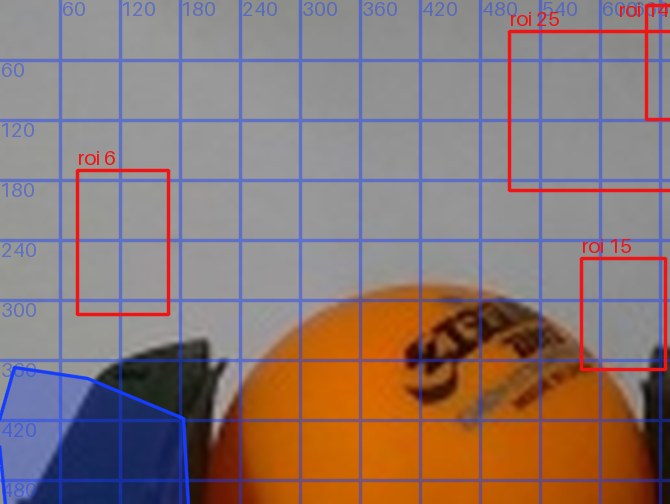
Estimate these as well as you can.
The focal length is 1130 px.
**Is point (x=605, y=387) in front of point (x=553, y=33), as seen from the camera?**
yes

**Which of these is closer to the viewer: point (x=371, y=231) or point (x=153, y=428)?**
point (x=153, y=428)

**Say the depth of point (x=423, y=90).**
11.2 in

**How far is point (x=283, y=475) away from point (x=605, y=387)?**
1.0 in

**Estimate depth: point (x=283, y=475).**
3.0 in

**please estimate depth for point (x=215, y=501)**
3.3 in

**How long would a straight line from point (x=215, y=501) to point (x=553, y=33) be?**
9.1 in

